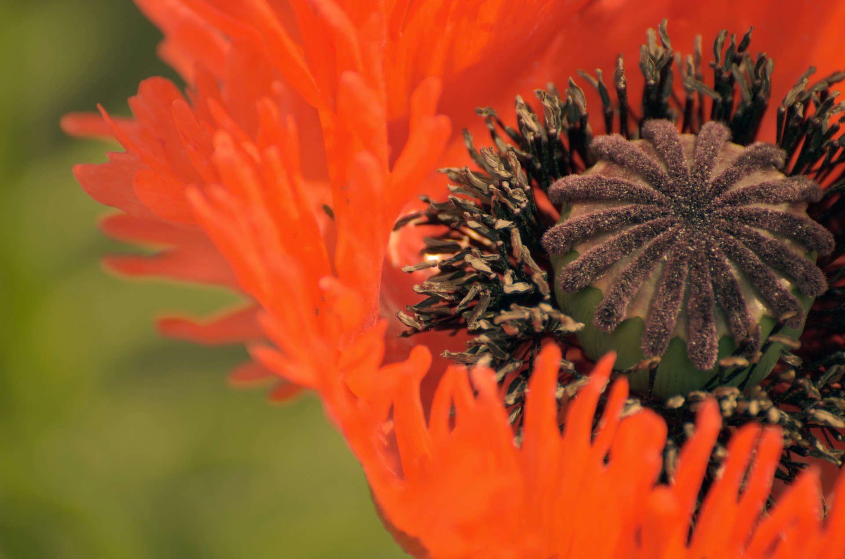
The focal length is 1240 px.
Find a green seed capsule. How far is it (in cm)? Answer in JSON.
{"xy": [688, 254], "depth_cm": 7.9}
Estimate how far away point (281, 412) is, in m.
0.101
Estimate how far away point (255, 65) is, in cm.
7.9
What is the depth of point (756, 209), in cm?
8.1
